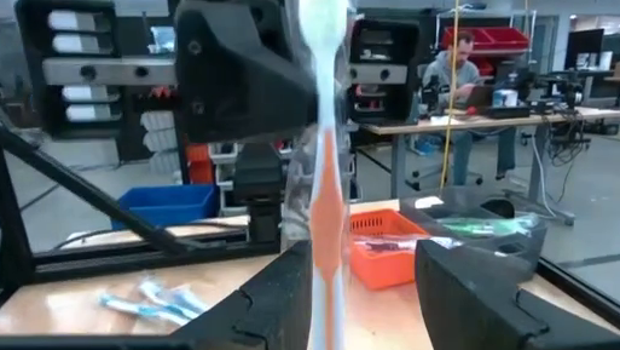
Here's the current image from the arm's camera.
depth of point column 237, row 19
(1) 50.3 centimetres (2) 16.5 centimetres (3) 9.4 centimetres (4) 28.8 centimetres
(2) 16.5 centimetres

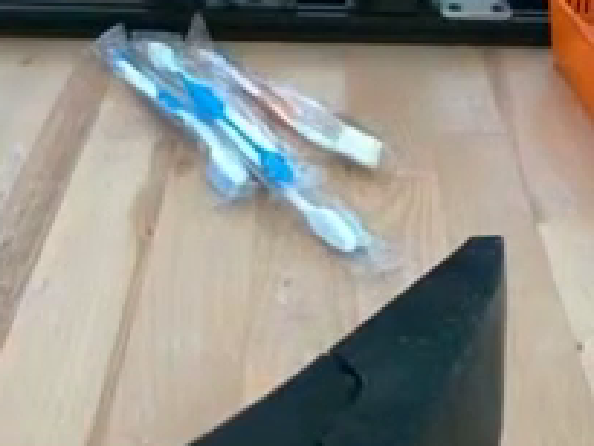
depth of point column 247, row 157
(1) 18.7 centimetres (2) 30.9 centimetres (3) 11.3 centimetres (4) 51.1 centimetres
(4) 51.1 centimetres

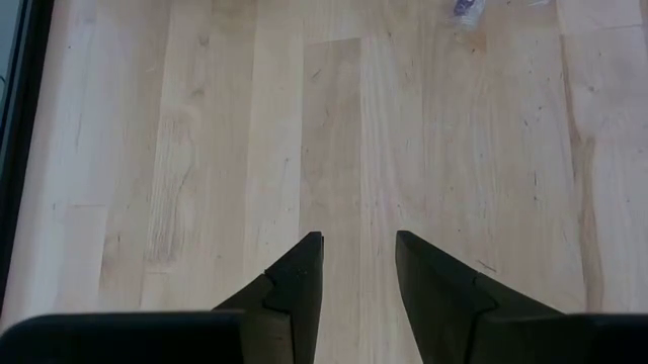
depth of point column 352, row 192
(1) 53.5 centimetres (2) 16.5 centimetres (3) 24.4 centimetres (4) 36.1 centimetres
(3) 24.4 centimetres

